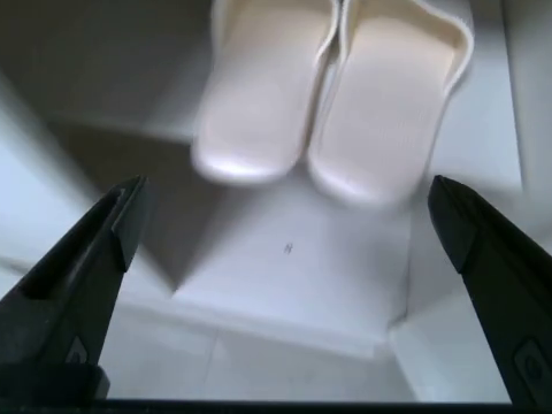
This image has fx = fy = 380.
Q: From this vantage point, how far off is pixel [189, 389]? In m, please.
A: ~0.531 m
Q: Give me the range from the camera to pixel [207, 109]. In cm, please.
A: ~28.5 cm
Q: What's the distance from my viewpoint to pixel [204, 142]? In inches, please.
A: ~10.5 in
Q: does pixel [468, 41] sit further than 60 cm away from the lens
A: no
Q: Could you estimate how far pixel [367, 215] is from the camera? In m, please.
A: ~0.483 m
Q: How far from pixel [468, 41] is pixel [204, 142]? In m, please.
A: ~0.209 m
